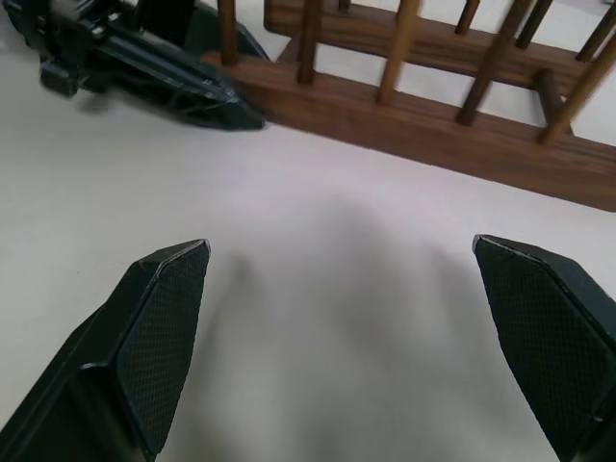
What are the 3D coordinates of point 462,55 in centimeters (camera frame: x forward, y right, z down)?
(22.8, 9.6, -10.6)

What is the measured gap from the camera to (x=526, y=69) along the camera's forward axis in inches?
8.78

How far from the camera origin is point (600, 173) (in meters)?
0.15

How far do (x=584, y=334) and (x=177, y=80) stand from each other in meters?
0.15

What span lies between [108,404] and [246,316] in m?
0.06

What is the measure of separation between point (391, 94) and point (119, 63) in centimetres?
11.2

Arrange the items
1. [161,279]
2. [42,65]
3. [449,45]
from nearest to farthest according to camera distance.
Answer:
1. [161,279]
2. [42,65]
3. [449,45]

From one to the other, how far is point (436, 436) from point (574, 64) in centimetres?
22.9

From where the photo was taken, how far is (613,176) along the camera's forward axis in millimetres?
153

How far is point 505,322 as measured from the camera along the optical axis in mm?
87

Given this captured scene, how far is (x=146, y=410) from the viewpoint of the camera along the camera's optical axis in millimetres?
65

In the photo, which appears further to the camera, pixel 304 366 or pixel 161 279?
pixel 304 366

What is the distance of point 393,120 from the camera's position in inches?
6.39

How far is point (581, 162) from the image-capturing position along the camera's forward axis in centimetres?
15.6

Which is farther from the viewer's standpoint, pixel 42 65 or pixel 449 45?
pixel 449 45

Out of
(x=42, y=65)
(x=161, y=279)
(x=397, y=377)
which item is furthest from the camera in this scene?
(x=42, y=65)

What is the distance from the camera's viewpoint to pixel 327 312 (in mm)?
119

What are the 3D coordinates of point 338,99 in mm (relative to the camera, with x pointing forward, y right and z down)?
(165, 15, -57)

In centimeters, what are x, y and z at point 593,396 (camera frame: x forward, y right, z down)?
(6.0, 4.7, 2.7)

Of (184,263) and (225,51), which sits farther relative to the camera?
(225,51)

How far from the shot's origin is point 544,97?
8.21 inches

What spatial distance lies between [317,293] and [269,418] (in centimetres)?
4.0

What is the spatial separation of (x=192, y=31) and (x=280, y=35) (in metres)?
0.08
